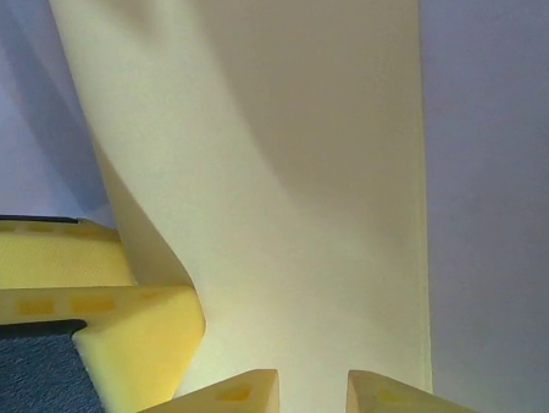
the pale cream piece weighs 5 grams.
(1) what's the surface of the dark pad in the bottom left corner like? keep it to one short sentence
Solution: it looks rough and grainy.
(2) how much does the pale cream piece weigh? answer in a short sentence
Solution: it weighs 5 grams.
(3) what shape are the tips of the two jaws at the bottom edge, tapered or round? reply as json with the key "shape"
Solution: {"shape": "tapered"}
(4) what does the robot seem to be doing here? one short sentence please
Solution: it seems to be handling or folding a big flexible sheet.
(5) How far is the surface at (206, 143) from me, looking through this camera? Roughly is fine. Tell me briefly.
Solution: Depth: 5in.
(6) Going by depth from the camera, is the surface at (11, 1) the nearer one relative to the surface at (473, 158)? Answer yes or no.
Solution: no
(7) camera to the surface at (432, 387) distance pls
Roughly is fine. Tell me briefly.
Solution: I'd say 4in.
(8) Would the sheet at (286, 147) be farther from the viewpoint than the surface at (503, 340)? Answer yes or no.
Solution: yes
